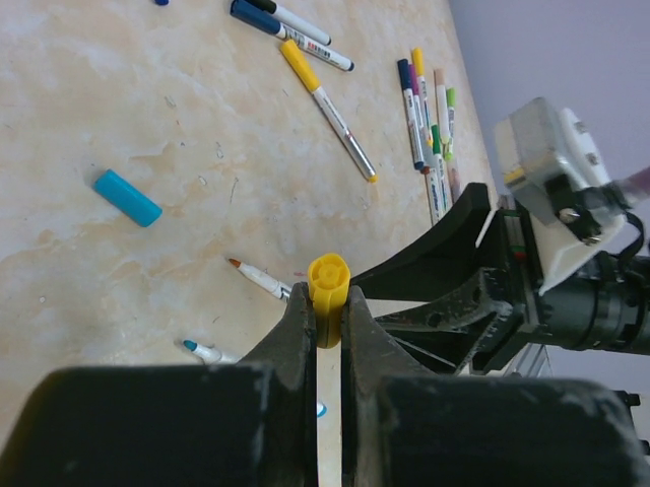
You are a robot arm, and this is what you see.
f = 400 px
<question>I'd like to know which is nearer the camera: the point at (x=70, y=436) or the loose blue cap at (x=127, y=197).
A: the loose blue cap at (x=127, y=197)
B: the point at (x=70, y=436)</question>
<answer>B: the point at (x=70, y=436)</answer>
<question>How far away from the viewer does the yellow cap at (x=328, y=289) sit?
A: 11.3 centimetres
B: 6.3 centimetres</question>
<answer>A: 11.3 centimetres</answer>
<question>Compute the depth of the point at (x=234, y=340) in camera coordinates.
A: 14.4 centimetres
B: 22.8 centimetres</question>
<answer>B: 22.8 centimetres</answer>
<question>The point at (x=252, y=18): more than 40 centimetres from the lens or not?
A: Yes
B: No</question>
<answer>B: No</answer>
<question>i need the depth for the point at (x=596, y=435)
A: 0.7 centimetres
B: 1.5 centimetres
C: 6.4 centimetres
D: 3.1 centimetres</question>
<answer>D: 3.1 centimetres</answer>
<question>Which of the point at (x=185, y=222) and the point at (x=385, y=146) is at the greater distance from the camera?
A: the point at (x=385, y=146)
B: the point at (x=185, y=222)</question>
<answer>A: the point at (x=385, y=146)</answer>
